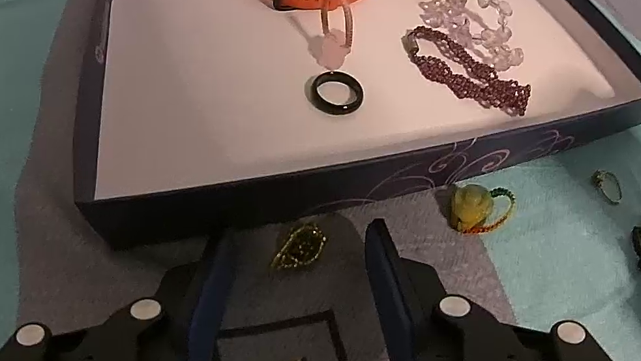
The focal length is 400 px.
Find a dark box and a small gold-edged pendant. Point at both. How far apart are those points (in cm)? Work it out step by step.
Dark box: pixel (231, 196), depth ~ 11.0 cm
Small gold-edged pendant: pixel (298, 245), depth ~ 12.7 cm
Difference across the image ~ 2.7 cm
Depth difference = 12.7 - 11.0 = 1.7 cm
Straight-line distance = sqrt(difference across the image**2 + depth difference**2) = sqrt(2.7**2 + 1.7**2) = 3.2 cm
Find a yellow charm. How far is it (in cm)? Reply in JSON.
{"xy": [471, 208], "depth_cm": 13.3}
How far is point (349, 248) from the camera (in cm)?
13.0
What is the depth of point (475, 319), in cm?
7.1
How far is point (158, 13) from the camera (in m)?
0.191
